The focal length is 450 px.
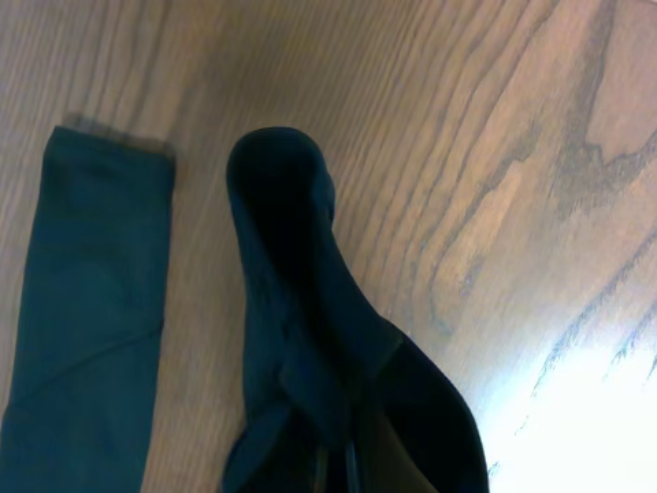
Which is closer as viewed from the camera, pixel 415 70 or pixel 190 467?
pixel 415 70

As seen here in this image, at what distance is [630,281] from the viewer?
0.211 meters

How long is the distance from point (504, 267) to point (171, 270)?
193 millimetres

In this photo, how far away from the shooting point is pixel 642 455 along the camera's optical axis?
21.4 centimetres

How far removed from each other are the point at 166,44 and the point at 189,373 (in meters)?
0.201

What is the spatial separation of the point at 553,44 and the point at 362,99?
9.9 centimetres

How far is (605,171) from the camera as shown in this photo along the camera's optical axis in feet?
0.696

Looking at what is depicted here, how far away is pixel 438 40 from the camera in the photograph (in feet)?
0.754

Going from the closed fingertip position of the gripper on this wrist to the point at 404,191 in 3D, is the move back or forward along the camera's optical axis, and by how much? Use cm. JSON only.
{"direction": "forward", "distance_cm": 14.2}

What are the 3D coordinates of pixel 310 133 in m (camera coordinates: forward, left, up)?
(0.249, 0.010, 0.063)

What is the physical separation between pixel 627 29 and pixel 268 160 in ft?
0.623

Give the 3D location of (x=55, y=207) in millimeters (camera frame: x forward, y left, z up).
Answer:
(294, 180, 26)

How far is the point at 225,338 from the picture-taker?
268 mm

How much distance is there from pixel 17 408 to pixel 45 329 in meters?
0.064

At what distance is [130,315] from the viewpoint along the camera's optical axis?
281mm

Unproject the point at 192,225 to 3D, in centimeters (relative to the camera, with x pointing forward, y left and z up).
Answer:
(27.0, 8.2, 1.3)

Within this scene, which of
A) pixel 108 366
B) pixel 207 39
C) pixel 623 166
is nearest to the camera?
pixel 623 166

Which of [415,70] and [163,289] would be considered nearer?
[415,70]

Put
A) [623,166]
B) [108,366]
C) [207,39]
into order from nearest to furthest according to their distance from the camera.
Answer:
[623,166] → [207,39] → [108,366]

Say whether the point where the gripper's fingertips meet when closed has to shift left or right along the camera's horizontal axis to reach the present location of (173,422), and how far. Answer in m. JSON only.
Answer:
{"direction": "left", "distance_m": 0.099}

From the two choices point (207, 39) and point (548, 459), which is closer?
point (548, 459)

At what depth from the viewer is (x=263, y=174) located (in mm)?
250

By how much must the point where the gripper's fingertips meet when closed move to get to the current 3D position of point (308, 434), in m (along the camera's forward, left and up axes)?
(-0.028, 0.005, 0.006)

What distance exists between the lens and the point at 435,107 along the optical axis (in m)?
0.231

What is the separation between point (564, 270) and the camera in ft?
0.718

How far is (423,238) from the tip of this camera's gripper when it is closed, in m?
0.154

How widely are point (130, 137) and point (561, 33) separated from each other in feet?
0.821
